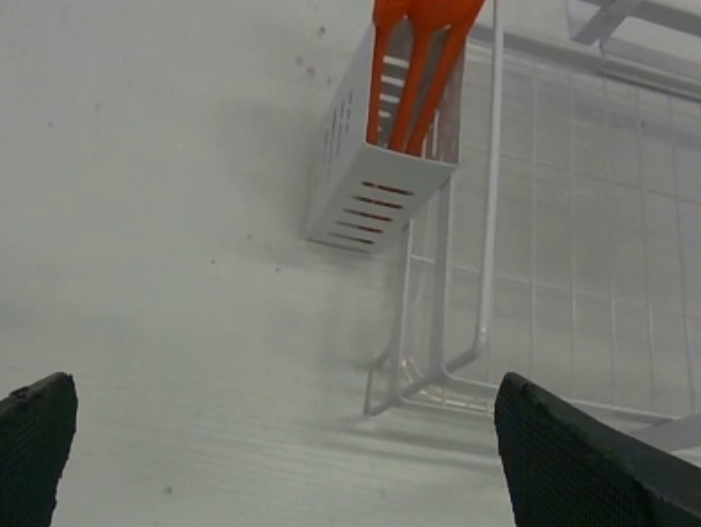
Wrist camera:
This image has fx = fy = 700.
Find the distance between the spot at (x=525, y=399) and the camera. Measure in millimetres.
approx. 127 mm
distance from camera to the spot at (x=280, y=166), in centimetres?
approx. 44.3 cm
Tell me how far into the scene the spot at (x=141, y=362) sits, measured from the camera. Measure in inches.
approx. 14.6 in
